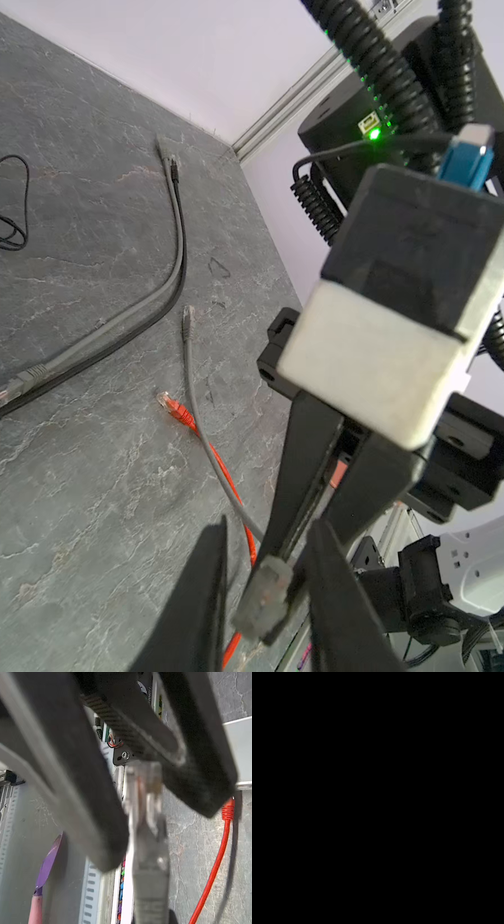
The spot at pixel (24, 804) vs the spot at pixel (246, 717): how much deeper into the scene is the first? In inches, please. Roughly is fine. -> Depth-wise, the spot at pixel (24, 804) exceeds the spot at pixel (246, 717) by 15 inches.
Which object has the greater depth, the spot at pixel (104, 882) or the spot at pixel (24, 867)? -> As for the spot at pixel (104, 882) and the spot at pixel (24, 867), the farther away is the spot at pixel (24, 867).
what depth is the spot at pixel (220, 831) at
In inches, please. Roughly is fine. -> From the viewpoint of this photo, the spot at pixel (220, 831) is 10 inches away.
What distance is the spot at pixel (227, 678) from the camera at? In inches, please. Roughly is fine. -> The range from the camera to the spot at pixel (227, 678) is 11 inches.
How far are the spot at pixel (104, 882) and the spot at pixel (24, 804) from each other? In inches, please. Roughly is fine. -> Taking depth into account, the spot at pixel (104, 882) and the spot at pixel (24, 804) are 14 inches apart.
what is distance between the spot at pixel (24, 867) and the spot at pixel (227, 678)
In inches, please. Roughly is fine. -> As the crow flies, the spot at pixel (24, 867) to the spot at pixel (227, 678) is 21 inches.
How far from the camera would you say the spot at pixel (134, 923) is? In inches, please. Roughly is fine. -> The depth of the spot at pixel (134, 923) is 3 inches.
